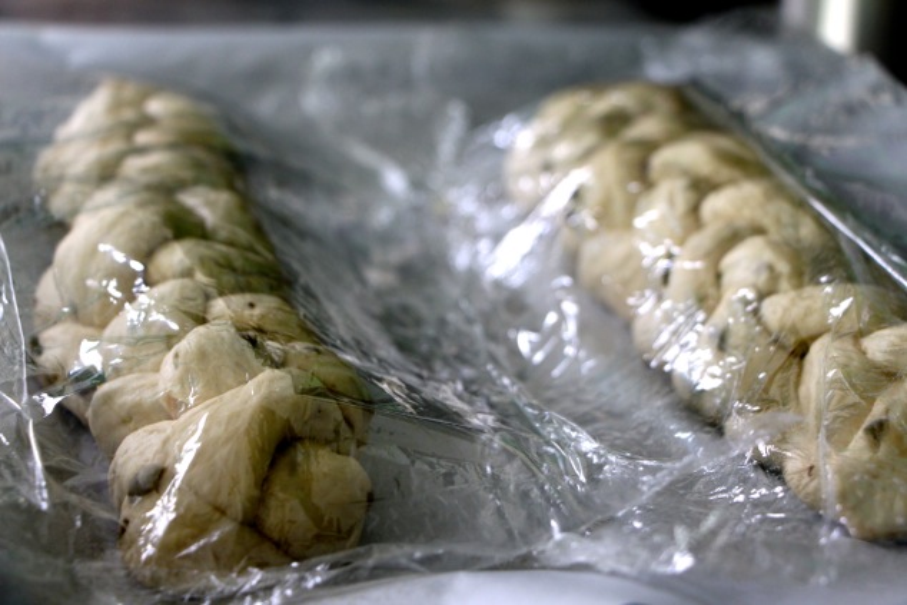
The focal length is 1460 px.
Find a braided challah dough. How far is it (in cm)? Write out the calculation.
Location: (189, 349)
Opposite edges: (95, 92), (271, 564)
Span in the image = sqrt((271 - 95)**2 + (564 - 92)**2) = 504 px
Real span ~ 20.0 cm
Distance = focal length * real span / span in the image = 1460 * 20.0 / 504 = 57.9 cm
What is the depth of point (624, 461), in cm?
59.1
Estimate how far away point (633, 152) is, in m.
0.749
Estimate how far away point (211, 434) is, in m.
0.537
